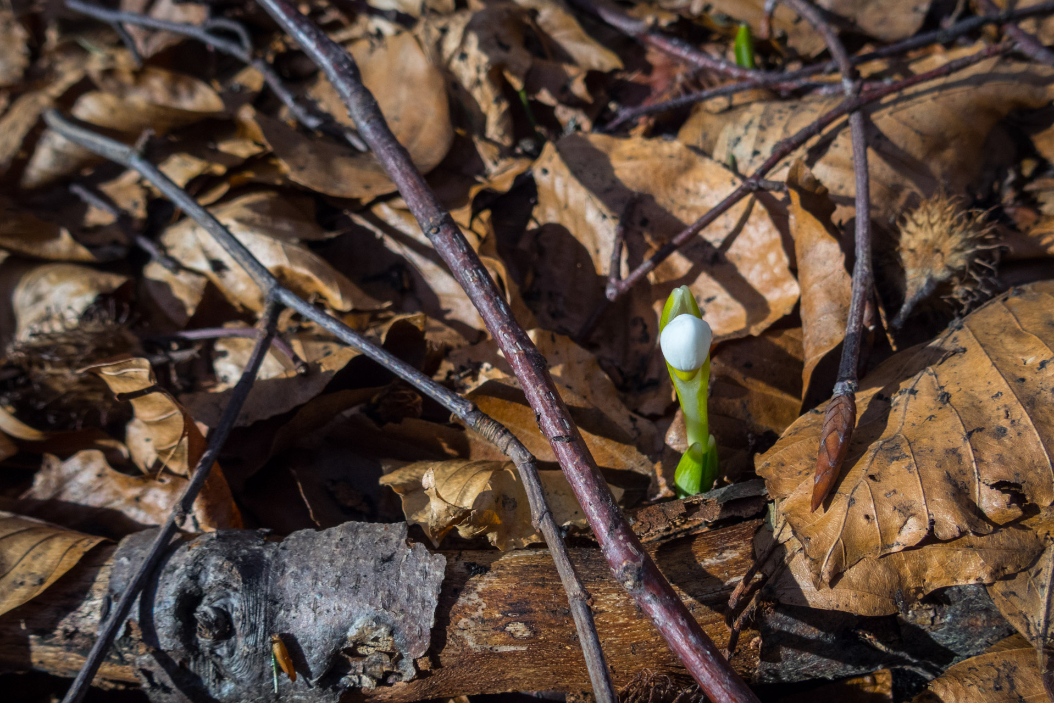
Q1. What's the distance to the spiky beech nut husk at pixel column 944, row 254 from the camera position?
a: 22.1 centimetres
b: 11.7 centimetres
A1. b

Q2. Is distance camera to the thin bare twig at pixel column 791, row 149 smaller than 8 centimetres?
a: Yes
b: No
A2. b

Q3. The spot at column 349, row 456 to the dry brown leaf at pixel column 660, row 213, how far?
a: 7.3 centimetres
b: 5.2 centimetres
A3. a

Q4. Taking depth into account, what's the distance between the spiky beech nut husk at pixel column 944, row 254 and the thin bare twig at pixel column 791, row 149?
a: 3.2 centimetres
b: 6.7 centimetres
A4. a

Q5. Does the camera see the spot at column 740, row 466 at a greater distance than the dry brown leaf at pixel column 660, row 213?
a: Yes
b: No
A5. b

Q6. What's the camera depth reading for the spot at column 401, row 73?
a: 30.0 centimetres
b: 16.3 centimetres
A6. b

Q7. The spot at column 349, row 456 is how far from the camera?
a: 5.8 centimetres
b: 12.6 centimetres
c: 27.3 centimetres
A7. b

Q8. What is the distance between the camera and the spot at column 216, row 306?
a: 25.5 centimetres
b: 15.1 centimetres
A8. b

